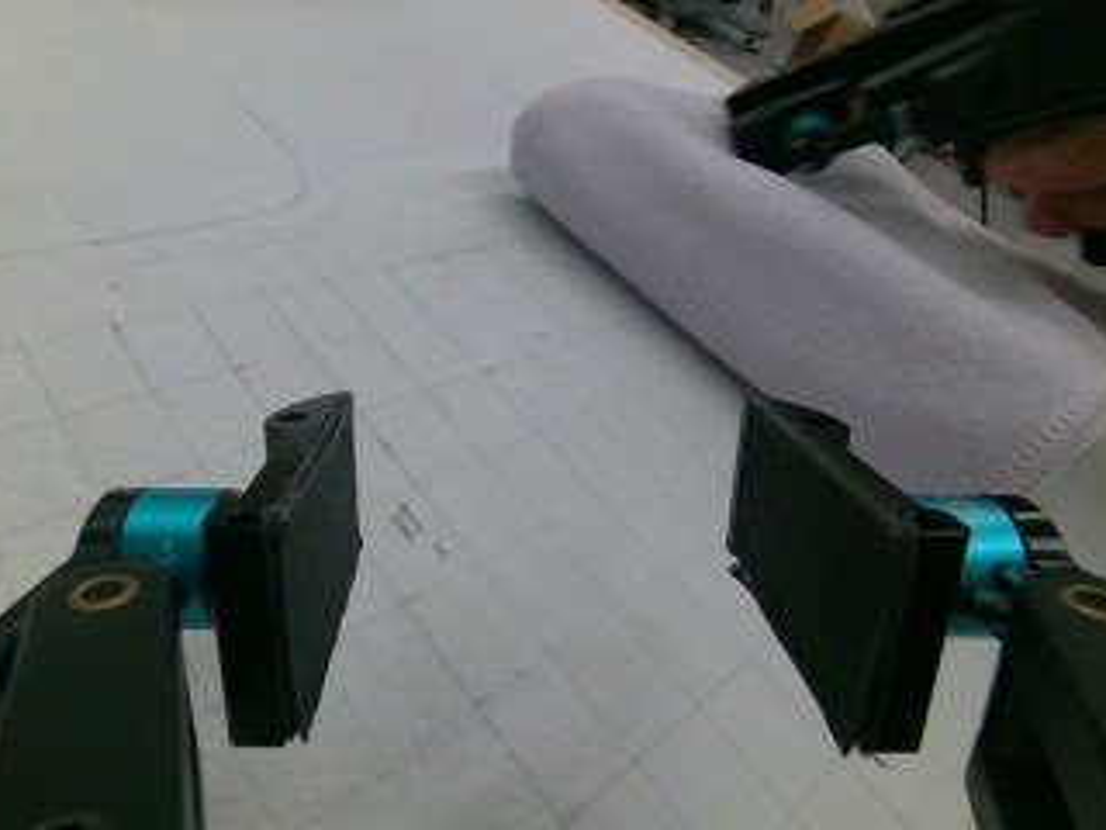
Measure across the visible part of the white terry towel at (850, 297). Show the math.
True span ≈ 18.7 cm
Edges: (519, 117), (1096, 431)
Span in pixels = √((1096 - 519)² + (431 - 117)²) = 657 px
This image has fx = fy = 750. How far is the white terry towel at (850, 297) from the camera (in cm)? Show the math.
Depth = focal length · true span / span in pixels = 750 · 18.7 / 657 = 21.3 cm
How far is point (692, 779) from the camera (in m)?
0.14
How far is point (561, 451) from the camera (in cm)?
19.0
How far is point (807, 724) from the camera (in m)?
0.15
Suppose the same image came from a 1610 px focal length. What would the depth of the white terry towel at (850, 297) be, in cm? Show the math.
Depth = focal length · true span / span in pixels = 1610 · 18.7 / 657 = 45.8 cm
